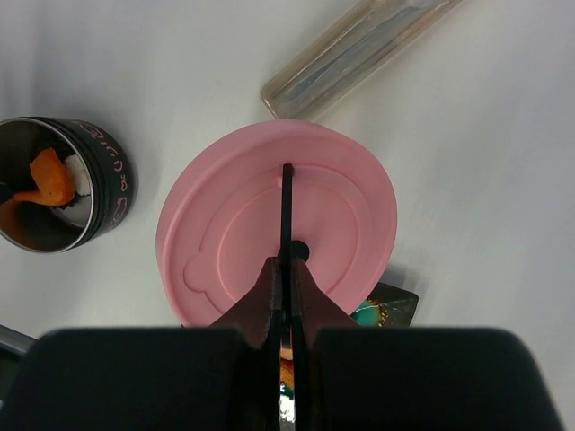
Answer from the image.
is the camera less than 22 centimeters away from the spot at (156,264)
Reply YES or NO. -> NO
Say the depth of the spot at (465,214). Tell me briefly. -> Maybe 30.3 centimeters.
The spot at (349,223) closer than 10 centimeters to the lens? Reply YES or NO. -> NO
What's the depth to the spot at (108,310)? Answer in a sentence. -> It's 39.4 centimeters away.
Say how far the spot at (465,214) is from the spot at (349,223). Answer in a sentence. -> The distance is about 17.9 centimeters.
